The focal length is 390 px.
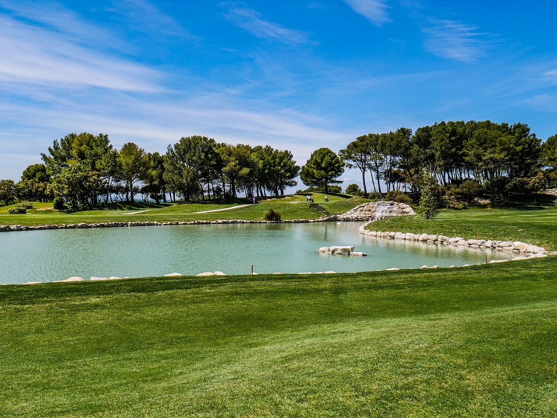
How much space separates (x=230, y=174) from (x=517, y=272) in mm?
58646

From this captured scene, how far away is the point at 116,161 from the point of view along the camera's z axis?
6535cm

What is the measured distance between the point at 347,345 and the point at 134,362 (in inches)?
120

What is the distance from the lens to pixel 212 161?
65.9 m

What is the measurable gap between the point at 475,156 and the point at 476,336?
58.0 m

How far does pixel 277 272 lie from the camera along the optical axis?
16.3 meters

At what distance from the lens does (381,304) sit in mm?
9084

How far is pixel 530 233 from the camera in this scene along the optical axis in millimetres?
23714

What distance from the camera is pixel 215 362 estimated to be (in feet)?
17.6

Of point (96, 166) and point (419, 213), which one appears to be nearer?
point (419, 213)

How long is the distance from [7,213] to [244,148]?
41606mm

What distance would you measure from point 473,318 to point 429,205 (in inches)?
1128

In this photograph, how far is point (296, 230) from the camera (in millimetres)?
36959

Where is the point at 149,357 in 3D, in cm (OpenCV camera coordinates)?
(-189, 217, 558)

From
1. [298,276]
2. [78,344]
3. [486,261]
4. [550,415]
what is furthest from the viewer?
[486,261]

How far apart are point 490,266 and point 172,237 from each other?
22.7 m

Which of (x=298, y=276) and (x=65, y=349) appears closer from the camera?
(x=65, y=349)

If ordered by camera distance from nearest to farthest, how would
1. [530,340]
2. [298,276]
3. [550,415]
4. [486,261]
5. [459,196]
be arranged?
[550,415], [530,340], [298,276], [486,261], [459,196]

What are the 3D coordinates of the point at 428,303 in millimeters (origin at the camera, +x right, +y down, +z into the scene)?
(3441, 2177, 9091)

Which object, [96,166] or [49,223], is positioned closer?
[49,223]

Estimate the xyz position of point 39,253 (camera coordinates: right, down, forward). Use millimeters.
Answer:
(-13416, 2481, 21268)

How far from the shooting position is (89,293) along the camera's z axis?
31.4 feet

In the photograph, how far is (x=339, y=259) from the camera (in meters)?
19.9
